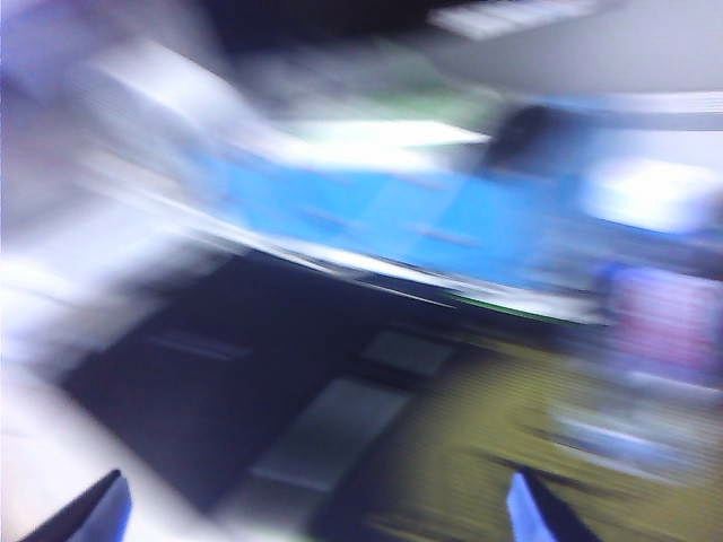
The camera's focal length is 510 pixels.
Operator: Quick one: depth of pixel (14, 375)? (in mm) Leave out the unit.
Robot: 479
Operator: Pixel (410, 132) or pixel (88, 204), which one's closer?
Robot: pixel (410, 132)
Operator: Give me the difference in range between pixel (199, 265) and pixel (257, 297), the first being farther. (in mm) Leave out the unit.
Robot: 76
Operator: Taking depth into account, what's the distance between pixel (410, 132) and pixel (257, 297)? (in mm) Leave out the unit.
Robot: 215
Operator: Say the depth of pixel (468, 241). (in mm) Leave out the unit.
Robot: 463
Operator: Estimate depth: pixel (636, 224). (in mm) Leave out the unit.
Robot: 455
